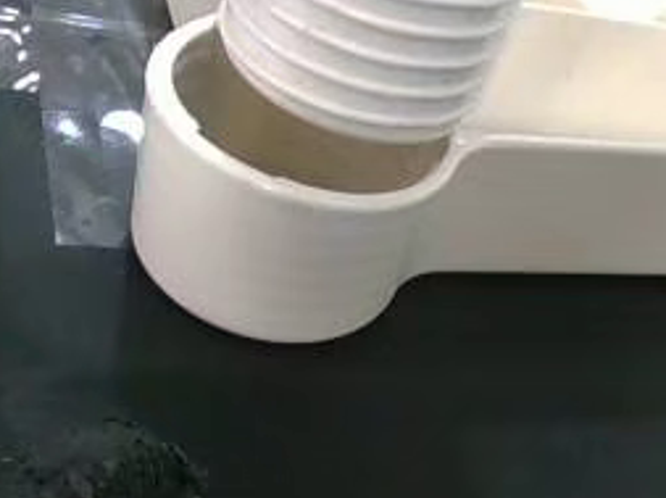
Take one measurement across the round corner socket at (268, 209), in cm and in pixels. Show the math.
True size ≈ 5.3 cm
Endpoints: (146, 130), (393, 291)
Size in pixels = √((393 − 146)² + (291 − 130)²) = 295 px
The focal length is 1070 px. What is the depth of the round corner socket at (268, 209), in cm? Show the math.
Distance = focal length × true size ÷ size in pixels = 1070 × 5.3 ÷ 295 = 19.2 cm
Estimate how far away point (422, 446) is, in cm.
19.1
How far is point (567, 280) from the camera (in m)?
0.230
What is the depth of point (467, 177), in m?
0.199
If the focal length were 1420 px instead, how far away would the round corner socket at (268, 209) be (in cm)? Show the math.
Distance = focal length × true size ÷ size in pixels = 1420 × 5.3 ÷ 295 = 25.5 cm
